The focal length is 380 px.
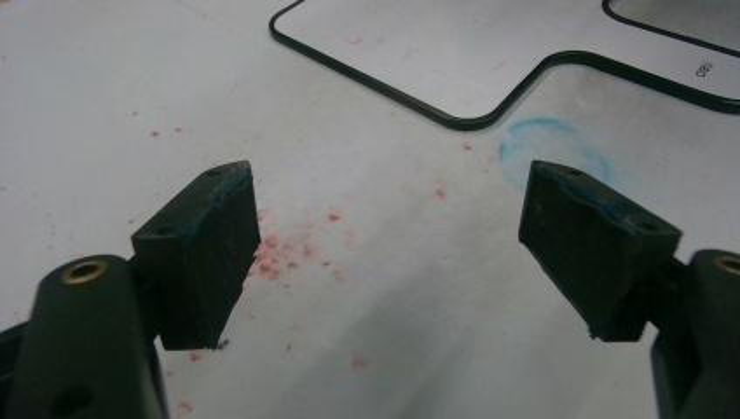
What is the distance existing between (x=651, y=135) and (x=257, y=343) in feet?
0.615

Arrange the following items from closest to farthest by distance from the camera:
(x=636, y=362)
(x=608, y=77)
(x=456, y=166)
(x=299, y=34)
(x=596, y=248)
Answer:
(x=596, y=248) → (x=636, y=362) → (x=456, y=166) → (x=608, y=77) → (x=299, y=34)

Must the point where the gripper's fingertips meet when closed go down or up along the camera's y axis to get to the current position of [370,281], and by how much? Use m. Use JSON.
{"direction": "down", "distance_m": 0.031}

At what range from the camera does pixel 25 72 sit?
0.772ft

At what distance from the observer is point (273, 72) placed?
0.215 metres

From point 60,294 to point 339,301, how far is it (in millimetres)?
86

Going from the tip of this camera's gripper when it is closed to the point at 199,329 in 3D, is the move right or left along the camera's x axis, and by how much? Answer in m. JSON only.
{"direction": "left", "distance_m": 0.040}

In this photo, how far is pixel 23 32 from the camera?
0.263 meters

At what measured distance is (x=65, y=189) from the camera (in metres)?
0.178

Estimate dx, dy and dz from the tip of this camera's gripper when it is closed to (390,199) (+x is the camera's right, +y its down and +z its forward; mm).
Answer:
(4, 0, 53)

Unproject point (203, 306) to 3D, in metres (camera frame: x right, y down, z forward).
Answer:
(-0.034, 0.020, 0.077)

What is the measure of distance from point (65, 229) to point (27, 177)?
46mm

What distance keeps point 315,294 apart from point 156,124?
0.438 ft

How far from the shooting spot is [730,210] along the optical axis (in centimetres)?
14.5

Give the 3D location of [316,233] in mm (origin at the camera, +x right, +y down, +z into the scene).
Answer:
(-22, 9, 154)

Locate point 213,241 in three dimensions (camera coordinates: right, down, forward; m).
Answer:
(-0.034, 0.007, 0.082)

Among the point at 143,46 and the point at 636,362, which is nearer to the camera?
the point at 636,362

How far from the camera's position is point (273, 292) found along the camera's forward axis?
14.1 cm

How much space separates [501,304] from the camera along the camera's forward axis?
0.433 ft

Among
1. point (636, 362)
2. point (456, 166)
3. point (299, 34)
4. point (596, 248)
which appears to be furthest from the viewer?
point (299, 34)

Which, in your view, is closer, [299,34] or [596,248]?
[596,248]

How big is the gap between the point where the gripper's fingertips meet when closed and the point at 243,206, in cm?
3.9

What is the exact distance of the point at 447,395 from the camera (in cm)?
11.7

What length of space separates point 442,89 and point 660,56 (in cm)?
11.2

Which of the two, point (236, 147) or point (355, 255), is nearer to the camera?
point (355, 255)

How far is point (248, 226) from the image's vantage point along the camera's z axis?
4.00 inches

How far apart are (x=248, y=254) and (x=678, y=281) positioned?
9.7 cm
